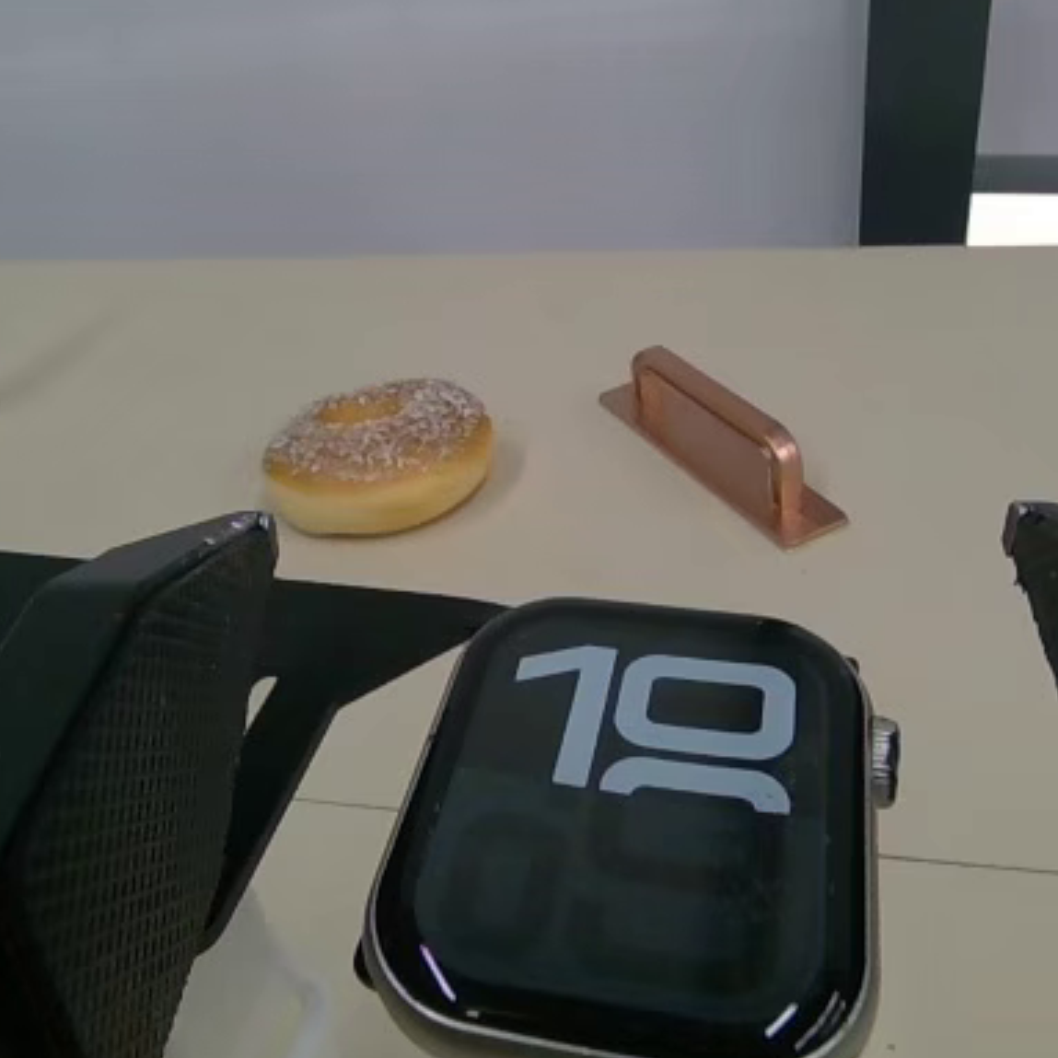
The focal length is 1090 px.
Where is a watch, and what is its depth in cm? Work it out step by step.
Location: (625, 890)
Endpoints: (396, 825), (874, 872)
Span in pixels = √((874 − 396)² + (872 − 825)²) = 480 px
Actual span ≈ 3.6 cm
Distance = focal length × actual span / span in pixels = 1090 × 3.6 / 480 = 8.2 cm
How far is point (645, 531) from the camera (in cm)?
40.9
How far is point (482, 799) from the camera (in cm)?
8.7
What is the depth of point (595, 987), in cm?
7.5
